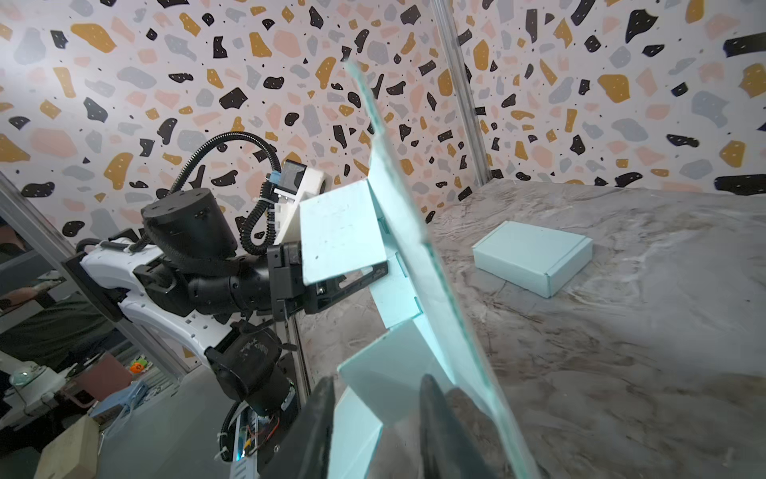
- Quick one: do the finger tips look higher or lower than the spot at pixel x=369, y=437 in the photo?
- higher
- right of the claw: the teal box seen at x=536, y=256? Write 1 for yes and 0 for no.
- 1
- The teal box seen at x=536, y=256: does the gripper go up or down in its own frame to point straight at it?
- down
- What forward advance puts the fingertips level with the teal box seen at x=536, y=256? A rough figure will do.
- 12 inches
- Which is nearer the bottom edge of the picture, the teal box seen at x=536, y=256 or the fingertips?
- the fingertips
